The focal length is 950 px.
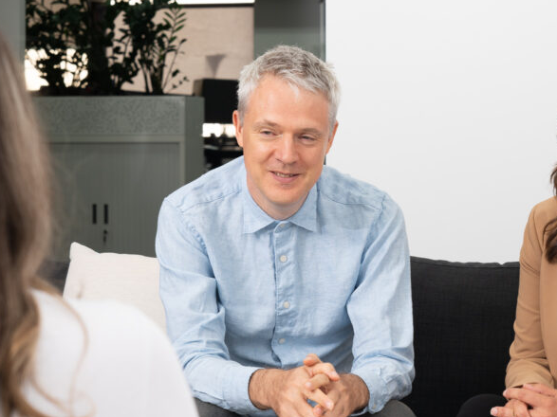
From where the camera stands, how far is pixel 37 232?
2.61ft

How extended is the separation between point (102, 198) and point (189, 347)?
2.92 m

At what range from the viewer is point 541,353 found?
2.16 metres

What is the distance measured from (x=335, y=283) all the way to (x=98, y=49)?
291 centimetres

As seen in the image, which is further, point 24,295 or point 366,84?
point 366,84

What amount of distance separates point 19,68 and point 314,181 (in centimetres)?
133

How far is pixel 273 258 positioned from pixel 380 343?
0.31 metres

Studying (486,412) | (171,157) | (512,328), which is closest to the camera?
(486,412)

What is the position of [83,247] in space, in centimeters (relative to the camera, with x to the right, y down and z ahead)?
(-55, 11, 271)

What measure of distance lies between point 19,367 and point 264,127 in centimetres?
136

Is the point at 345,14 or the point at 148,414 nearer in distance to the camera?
the point at 148,414

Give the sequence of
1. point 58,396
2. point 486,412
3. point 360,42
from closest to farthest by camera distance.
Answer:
point 58,396 → point 486,412 → point 360,42

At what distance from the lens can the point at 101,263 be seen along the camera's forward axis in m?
2.60

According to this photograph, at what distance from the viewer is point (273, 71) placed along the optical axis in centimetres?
206

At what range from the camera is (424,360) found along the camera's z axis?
98.2 inches

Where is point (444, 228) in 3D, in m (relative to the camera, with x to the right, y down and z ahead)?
(0.54, 0.07, 3.08)

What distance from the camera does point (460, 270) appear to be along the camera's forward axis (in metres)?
2.56

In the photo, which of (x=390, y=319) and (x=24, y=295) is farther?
(x=390, y=319)

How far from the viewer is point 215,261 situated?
2.13m

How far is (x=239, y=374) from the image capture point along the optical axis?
1908 millimetres

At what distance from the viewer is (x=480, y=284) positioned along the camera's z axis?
2521 mm

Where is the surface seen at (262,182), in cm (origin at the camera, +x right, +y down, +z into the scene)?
(-4, -6, 208)

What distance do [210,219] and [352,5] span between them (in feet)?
4.06
